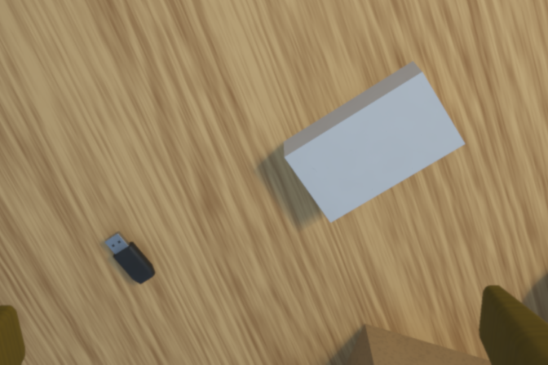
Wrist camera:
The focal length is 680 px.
- Looking at the gripper, is the USB stick off to its left or its right? Use a full sentence.
- For alignment with the USB stick, the direction of travel is left.
- Where does pixel <500, 153> sit, left or right, with respect to the gripper? Tell me briefly.
- Pixel <500, 153> lies to the gripper's right.
- How far off are the gripper fingertips from the block at <372, 142>? Report lengths in cm. Use a full sentence.
- Right now, the block at <372, 142> is 28.9 centimeters from the gripper tips.
- how far to pixel <0, 18> from gripper tips in each direction
Report lengths in cm. Use a full sentence.
- My fingers reach pixel <0, 18> once I move 16.1 centimeters to the left, 0.2 centimeters up and 30.5 centimeters forward.
- What is the two-direction offset between the gripper axis and pixel <44, 330>? Report lengths in cm. Use a full sentence.
- In the plane normal to the approach direction, the tool must move to align with pixel <44, 330> by 16.3 centimeters to the left and 22.9 centimeters down.
